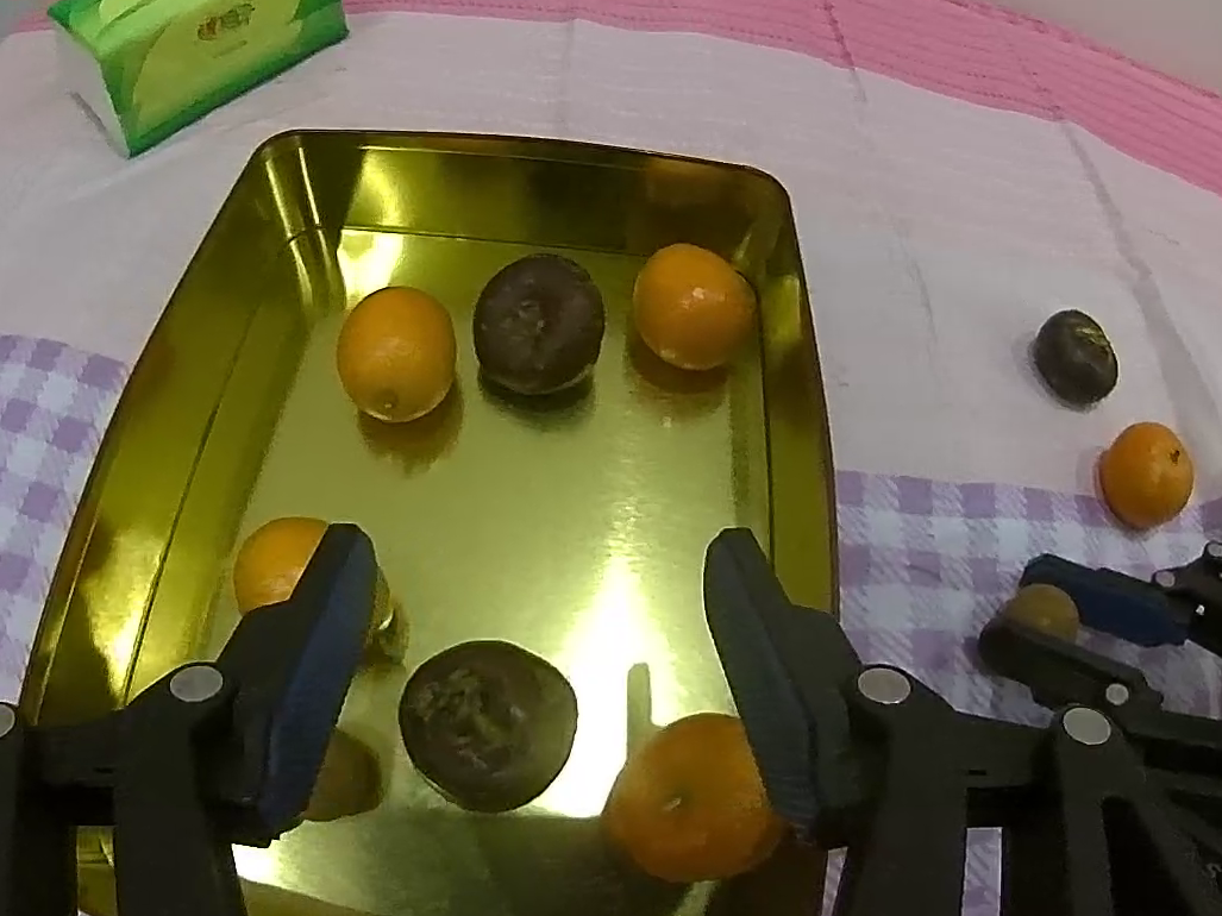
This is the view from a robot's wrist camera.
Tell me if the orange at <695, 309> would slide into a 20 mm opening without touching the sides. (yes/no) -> no
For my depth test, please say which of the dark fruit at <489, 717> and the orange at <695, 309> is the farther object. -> It's the orange.
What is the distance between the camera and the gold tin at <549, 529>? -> I'd estimate 201 mm.
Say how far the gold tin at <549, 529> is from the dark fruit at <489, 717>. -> Just about 64 mm.
